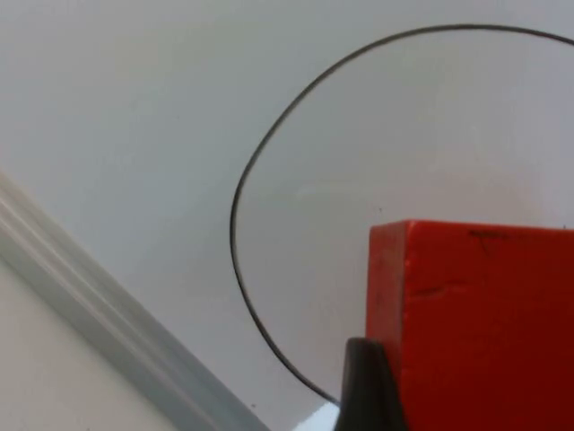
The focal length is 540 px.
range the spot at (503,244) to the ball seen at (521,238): ball not visible
